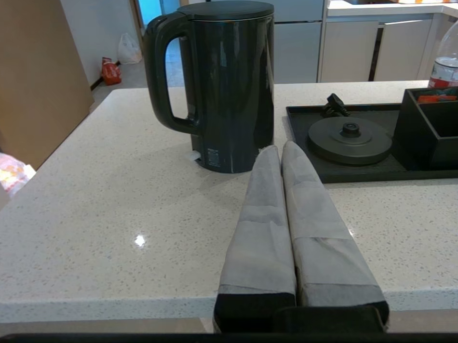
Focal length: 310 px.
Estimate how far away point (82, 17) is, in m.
3.032
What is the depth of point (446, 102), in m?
0.492
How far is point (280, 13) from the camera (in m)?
1.720
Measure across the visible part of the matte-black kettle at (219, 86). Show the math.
Actual size ≈ 17.2 cm
Edge pixels: (148, 86), (273, 86)
Size in pixels = 273 − 148 = 125 px
